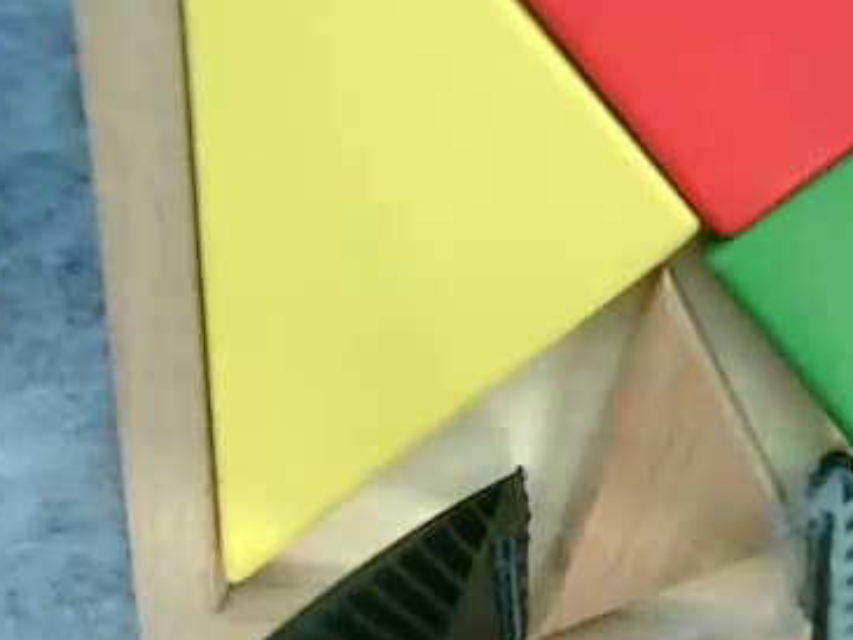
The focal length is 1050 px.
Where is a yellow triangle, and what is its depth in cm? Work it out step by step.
Pixel: (421, 199)
Edges: (196, 187), (644, 157)
Size in pixels = sqrt((644 - 196)**2 + (187 - 157)**2) = 449 px
Physical size ~ 4.4 cm
Distance = focal length * physical size / size in pixels = 1050 * 4.4 / 449 = 10.3 cm
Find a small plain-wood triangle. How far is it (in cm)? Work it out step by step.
Pixel: (676, 505)
Edges: (596, 452), (769, 517)
Size in pixels = sqrt((769 - 596)**2 + (517 - 452)**2) = 185 px
Physical size ~ 2.1 cm
Distance = focal length * physical size / size in pixels = 1050 * 2.1 / 185 = 11.9 cm
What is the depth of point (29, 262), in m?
0.117
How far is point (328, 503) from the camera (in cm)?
11.7
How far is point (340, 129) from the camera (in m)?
0.101
